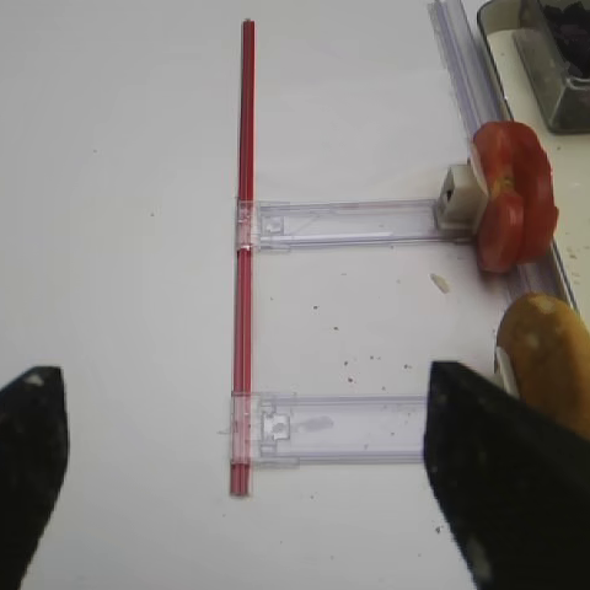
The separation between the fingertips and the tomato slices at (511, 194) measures 272 millimeters.
